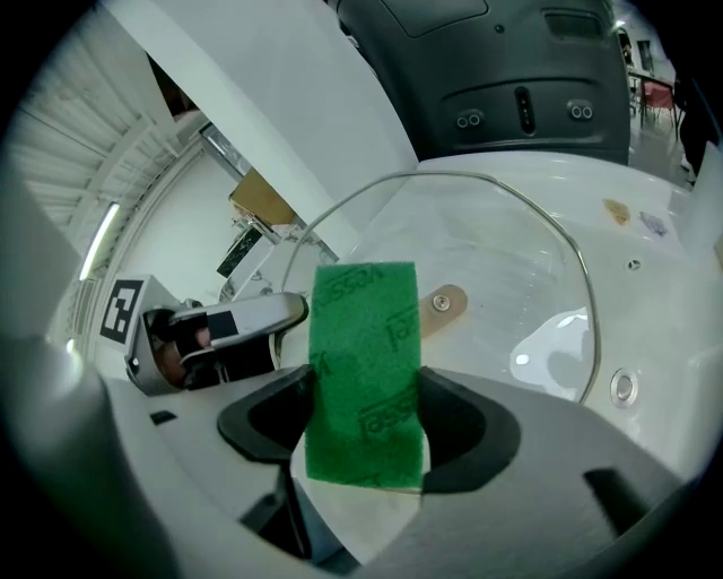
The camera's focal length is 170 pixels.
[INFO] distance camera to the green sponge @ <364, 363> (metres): 0.089
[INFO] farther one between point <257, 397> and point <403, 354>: point <403, 354>
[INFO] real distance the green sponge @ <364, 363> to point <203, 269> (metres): 3.843
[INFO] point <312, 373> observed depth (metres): 0.086
